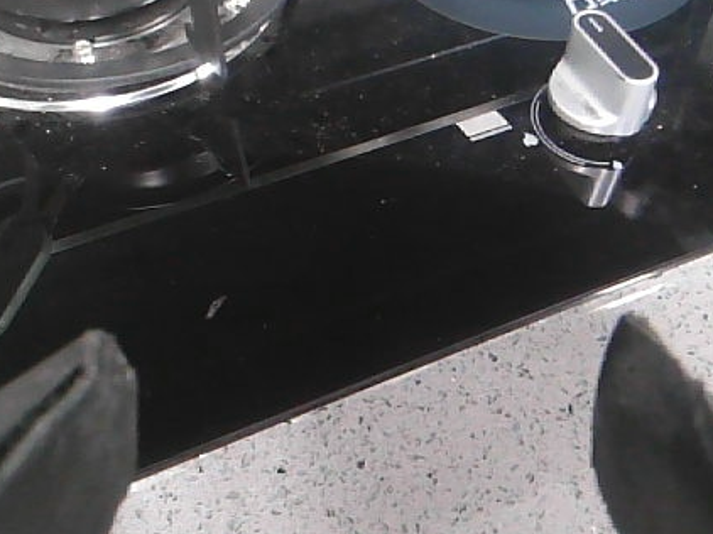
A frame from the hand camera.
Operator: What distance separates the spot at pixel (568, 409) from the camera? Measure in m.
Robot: Looks like 0.271 metres.
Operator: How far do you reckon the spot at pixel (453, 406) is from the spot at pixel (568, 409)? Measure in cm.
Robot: Roughly 3.7 centimetres in a straight line.
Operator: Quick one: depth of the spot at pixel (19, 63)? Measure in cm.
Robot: Somewhere near 33.8 centimetres.
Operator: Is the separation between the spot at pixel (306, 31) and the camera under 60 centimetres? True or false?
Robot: true
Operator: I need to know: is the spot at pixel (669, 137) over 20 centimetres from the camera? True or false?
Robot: true
